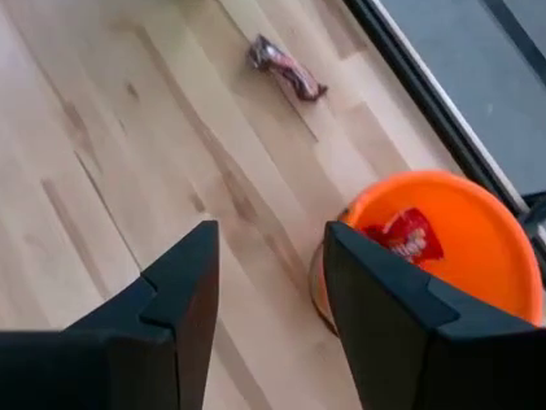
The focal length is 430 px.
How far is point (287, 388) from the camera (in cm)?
40.6
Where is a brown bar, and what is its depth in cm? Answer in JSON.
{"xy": [285, 69], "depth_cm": 45.7}
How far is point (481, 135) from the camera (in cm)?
142.3
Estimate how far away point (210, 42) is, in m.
0.483
